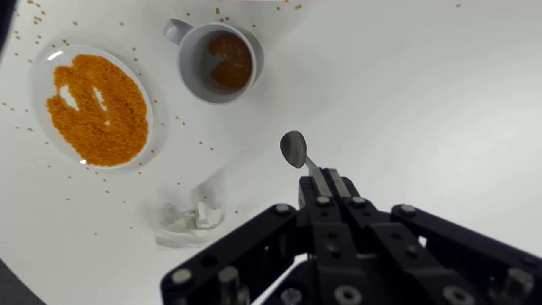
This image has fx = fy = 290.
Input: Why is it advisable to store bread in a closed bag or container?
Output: A closed bag or container slows the bread from drying out.
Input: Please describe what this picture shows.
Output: A black robotic gripper holds a spoon over a white surface, with a plate of small orange grains, a mug, a crumpled whitish item and scattered grains nearby.
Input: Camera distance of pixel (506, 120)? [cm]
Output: I'd say 40.6 centimeters.
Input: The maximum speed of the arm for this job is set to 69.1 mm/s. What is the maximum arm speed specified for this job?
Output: 69.1 mm/s
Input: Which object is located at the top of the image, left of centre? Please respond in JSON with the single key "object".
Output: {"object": "mug"}
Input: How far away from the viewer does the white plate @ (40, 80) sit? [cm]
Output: Depth: 44.5 centimeters.
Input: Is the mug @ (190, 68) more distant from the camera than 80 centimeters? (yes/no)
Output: No.
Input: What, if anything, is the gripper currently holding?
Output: The gripper is holding a metal spoon.
